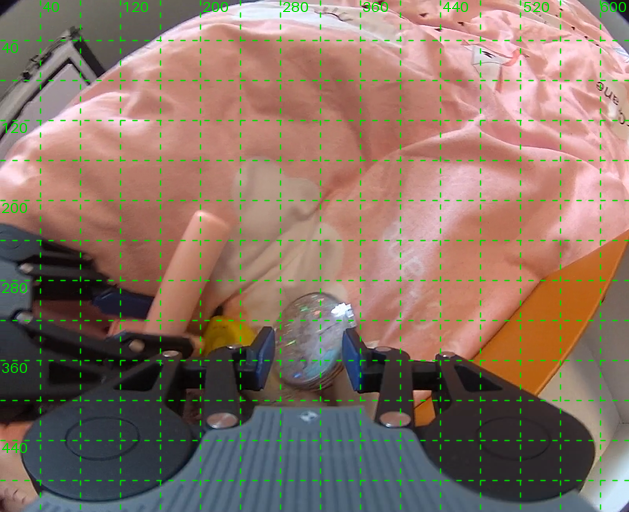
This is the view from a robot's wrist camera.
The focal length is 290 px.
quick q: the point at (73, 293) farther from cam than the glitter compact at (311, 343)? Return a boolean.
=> False
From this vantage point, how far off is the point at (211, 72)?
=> About 193 millimeters
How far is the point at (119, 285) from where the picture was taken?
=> About 177 millimeters
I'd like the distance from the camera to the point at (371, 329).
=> About 206 millimeters
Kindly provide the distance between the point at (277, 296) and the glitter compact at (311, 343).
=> About 49 millimeters
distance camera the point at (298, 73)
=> About 206 millimeters
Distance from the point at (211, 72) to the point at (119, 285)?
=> About 181 millimeters
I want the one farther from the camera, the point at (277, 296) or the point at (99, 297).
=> The point at (277, 296)
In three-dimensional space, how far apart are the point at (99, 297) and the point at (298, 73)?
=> About 221 millimeters
